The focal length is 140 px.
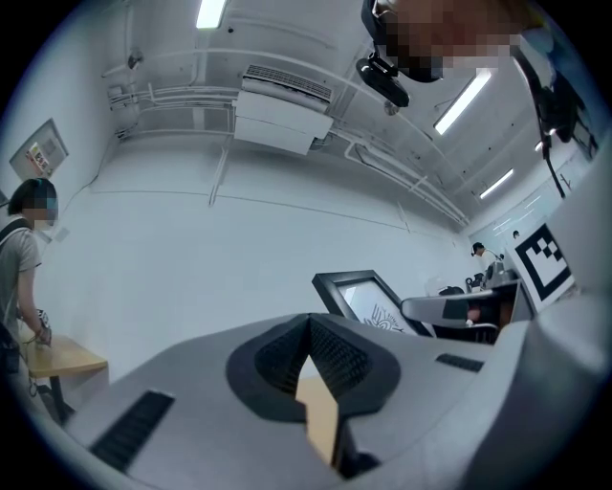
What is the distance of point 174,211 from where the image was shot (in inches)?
30.57

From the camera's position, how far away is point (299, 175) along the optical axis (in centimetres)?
145.5

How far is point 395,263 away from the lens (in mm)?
1304

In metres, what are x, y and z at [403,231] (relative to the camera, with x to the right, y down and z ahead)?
(1.268, -0.176, 1.674)

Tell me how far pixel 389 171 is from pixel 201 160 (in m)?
2.15

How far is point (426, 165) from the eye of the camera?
2.03m

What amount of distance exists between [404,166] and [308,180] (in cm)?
128.0

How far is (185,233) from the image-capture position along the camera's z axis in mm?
744

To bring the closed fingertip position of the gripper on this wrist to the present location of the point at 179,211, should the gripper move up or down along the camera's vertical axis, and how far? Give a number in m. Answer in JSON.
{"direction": "up", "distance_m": 0.277}

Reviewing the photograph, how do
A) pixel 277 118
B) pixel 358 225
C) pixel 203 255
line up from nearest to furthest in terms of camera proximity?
pixel 203 255 → pixel 277 118 → pixel 358 225

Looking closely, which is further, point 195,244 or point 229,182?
point 229,182

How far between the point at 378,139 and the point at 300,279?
212.4 centimetres

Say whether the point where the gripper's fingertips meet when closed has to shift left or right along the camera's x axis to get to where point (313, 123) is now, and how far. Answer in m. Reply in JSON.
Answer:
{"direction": "right", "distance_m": 0.056}

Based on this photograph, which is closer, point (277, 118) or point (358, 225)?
point (277, 118)

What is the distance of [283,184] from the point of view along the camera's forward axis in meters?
1.29

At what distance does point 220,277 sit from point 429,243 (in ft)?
8.80

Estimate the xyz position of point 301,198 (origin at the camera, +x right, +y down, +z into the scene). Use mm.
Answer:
(-40, -419, 1274)

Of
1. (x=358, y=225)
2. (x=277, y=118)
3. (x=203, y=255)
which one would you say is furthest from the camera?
(x=358, y=225)

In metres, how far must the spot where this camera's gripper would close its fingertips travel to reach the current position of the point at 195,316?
0.79

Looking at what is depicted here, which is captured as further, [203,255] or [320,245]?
[320,245]

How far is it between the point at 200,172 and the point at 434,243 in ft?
10.75

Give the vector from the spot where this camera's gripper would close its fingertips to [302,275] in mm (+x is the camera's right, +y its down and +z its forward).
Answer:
(-30, 143, 800)

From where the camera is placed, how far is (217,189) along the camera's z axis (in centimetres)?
100.3

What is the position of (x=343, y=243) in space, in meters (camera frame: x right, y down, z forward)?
(0.314, -0.008, 1.177)

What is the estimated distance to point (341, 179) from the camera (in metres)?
1.74

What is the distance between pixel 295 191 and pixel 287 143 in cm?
49.1

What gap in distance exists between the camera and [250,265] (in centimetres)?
81.8
